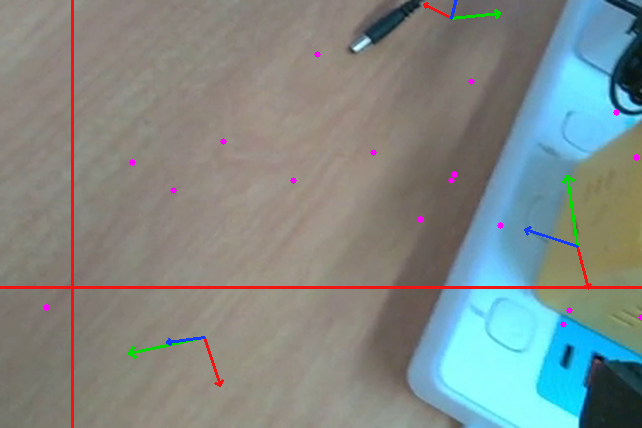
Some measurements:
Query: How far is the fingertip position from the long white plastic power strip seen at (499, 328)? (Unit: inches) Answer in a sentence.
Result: I estimate 5.8 inches.
